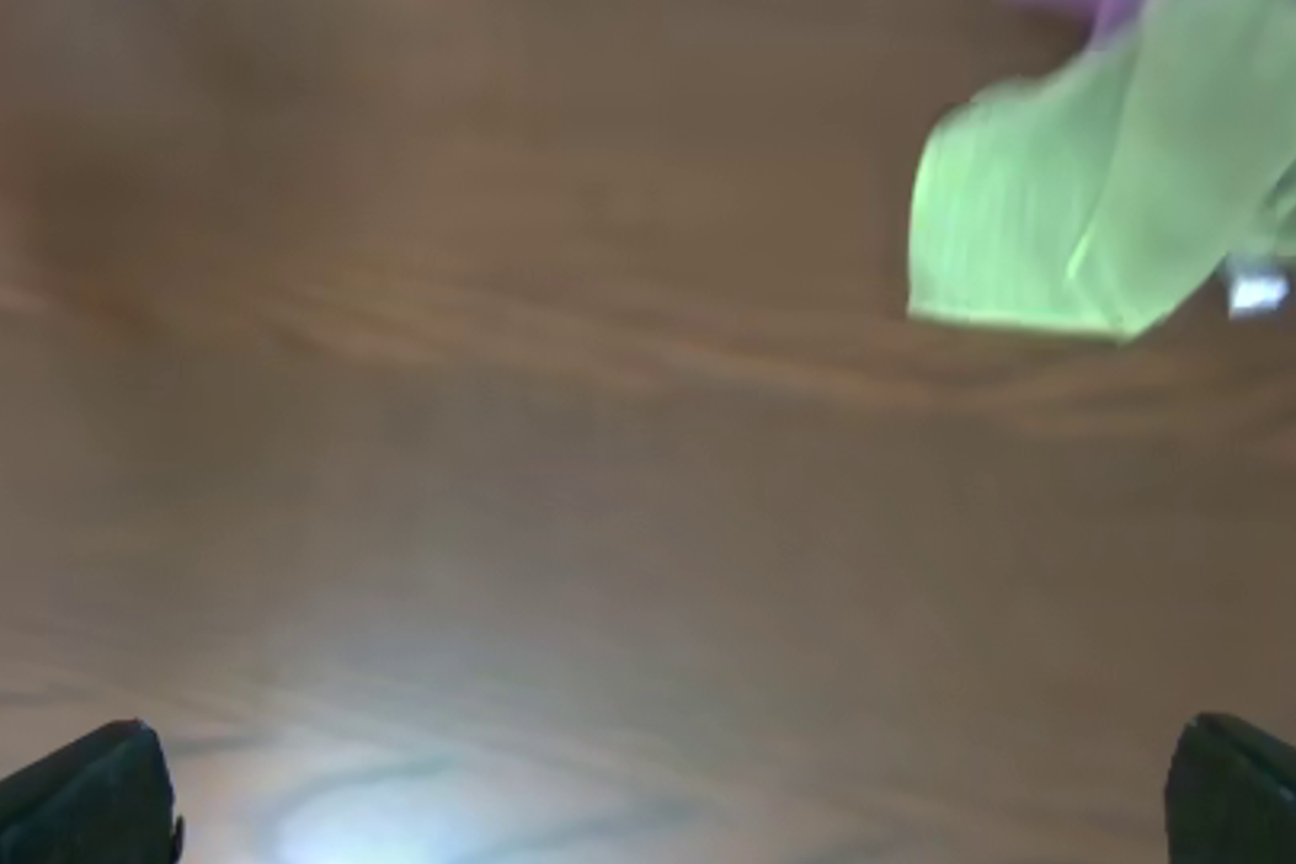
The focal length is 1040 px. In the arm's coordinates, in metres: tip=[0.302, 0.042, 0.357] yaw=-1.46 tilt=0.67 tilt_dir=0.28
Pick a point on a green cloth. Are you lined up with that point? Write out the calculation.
Green cloth: at (1185, 155)
Going straight down, the gripper lands at: (767, 690)
Offset right in the picture ≈ 0.173 m
Offset up in the picture ≈ 0.211 m
Picture right, in the arm's axes = (cos(yaw), sin(yaw)) = (cos(-1.46), sin(-1.46)) = (0.111, -0.994)
Picture up, in the arm's axes = (-sin(yaw), cos(yaw)) = (0.994, 0.111)
Move = offset right · picture right + offset up · picture up = 0.173 · (0.111, -0.994) + 0.211 · (0.994, 0.111) = (0.229, -0.149) m
Target = tip + move = (0.302, 0.042) + (0.229, -0.149) = (0.531, -0.107) m
Length of the move = √(0.229² + (-0.149)²) = 0.273 m
Lined up (within 0.02 m)? 0.273 ≥ 0.02, so no
